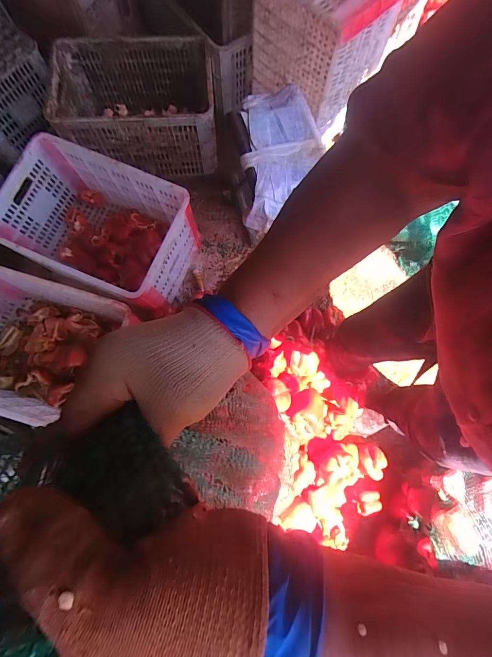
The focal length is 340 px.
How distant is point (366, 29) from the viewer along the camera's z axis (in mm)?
951

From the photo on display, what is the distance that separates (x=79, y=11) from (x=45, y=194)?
62.0 cm

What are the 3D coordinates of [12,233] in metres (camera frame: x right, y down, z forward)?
(-0.723, -0.297, 1.065)

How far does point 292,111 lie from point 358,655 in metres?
1.224

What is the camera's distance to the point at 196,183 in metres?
1.287

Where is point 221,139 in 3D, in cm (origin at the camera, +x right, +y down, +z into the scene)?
(-8.4, -67.6, 119.3)

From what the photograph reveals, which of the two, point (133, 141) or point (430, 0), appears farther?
point (430, 0)

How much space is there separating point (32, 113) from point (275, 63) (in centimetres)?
88.0

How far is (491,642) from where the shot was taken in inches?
5.93

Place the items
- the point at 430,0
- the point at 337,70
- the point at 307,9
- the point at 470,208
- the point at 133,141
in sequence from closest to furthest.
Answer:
the point at 470,208 < the point at 307,9 < the point at 337,70 < the point at 133,141 < the point at 430,0

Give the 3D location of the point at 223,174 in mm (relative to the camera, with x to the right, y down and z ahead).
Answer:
(-83, -589, 1279)

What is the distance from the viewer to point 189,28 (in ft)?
3.714

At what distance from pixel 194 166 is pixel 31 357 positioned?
2.838ft

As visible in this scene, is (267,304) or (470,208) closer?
(470,208)

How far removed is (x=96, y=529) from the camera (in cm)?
12.6

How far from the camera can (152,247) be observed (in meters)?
1.213

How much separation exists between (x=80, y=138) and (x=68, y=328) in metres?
0.624

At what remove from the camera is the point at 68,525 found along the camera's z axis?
0.404ft

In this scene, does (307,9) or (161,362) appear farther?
(307,9)

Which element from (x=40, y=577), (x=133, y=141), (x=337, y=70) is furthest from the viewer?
(x=133, y=141)

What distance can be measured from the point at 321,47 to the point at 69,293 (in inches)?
39.56

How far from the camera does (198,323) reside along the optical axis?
0.674 ft

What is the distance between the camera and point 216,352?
19.9 centimetres
